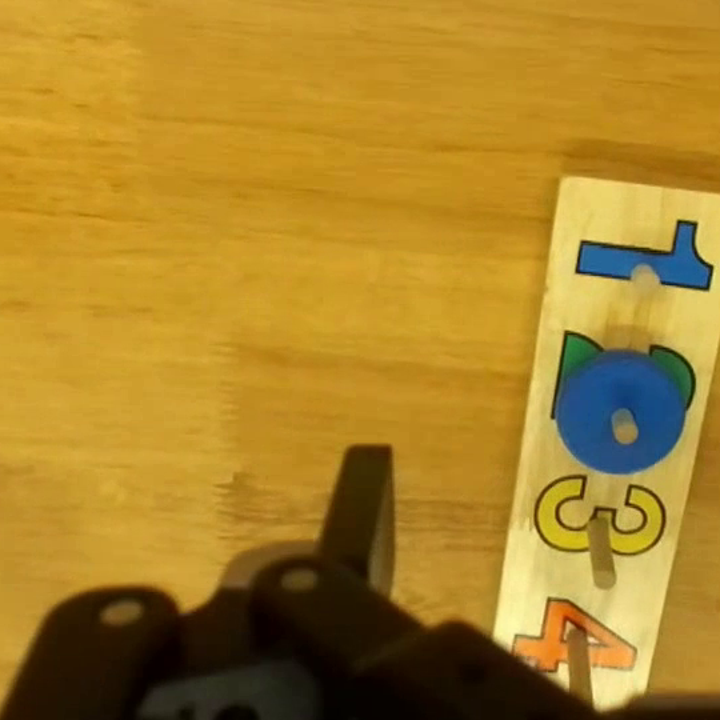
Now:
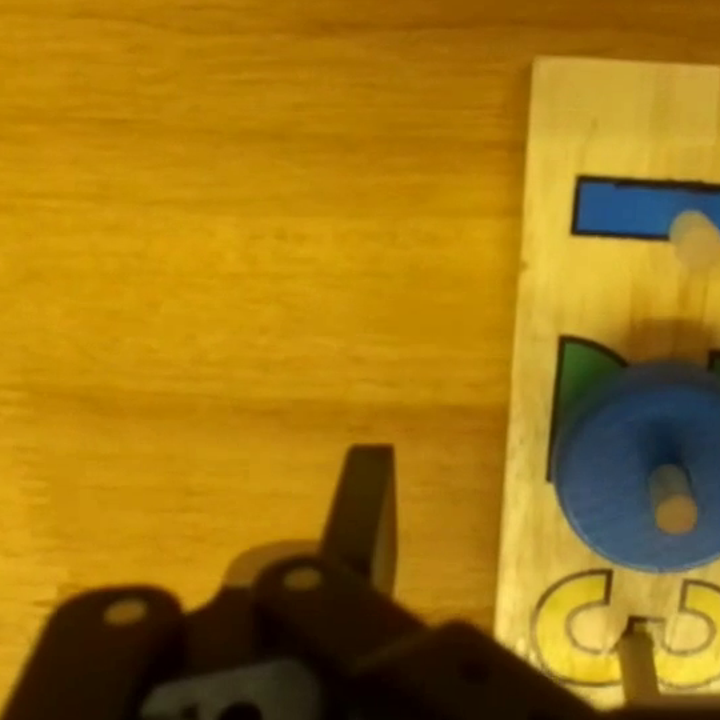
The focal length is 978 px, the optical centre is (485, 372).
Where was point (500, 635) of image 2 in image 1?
[513, 519]
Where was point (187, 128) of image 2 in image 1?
[355, 197]
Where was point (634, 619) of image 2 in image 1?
[597, 508]
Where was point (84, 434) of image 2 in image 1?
[266, 376]
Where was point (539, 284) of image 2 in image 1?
[554, 300]
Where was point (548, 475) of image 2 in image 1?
[552, 414]
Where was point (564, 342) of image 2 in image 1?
[567, 334]
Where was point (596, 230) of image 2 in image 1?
[589, 271]
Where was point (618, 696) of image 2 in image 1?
[584, 563]
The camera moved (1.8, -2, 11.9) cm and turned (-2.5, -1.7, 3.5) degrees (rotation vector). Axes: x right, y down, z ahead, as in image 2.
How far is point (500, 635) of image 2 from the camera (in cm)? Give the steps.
In image 1: (513, 519)
Lens distortion: small
Without the rotation = (513, 519) rotated by (2.5, 1.7, -3.5) degrees = (549, 473)
Parallax in y = 473 − 635 = -162 px
Pixels from centre = 473 − 372 = 101 px
Depth = (focal length × move down − pixels from centre × move ahead) ÷ parallax = (978 × (-2) − 101 × 11.9) ÷ (-162) = (-1956 − 1201.9) ÷ (-162) = -3157.9 ÷ (-162) = 19.5 cm
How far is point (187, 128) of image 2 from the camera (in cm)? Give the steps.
In image 1: (355, 197)
Lens distortion: small
Without the rotation = (355, 197) rotated by (2.5, 1.7, -3.5) degrees = (372, 161)
Parallax in x = 372 − 187 = 185 px
Pixels from centre = 372 − 485 = -113 px
Depth = (focal length × move right − pixels from centre × move ahead) ÷ parallax = (978 × 1.8 − (-113) × 11.9) ÷ 185 = (1760.4 − (-1344.7)) ÷ 185 = 3105.1 ÷ 185 = 16.8 cm
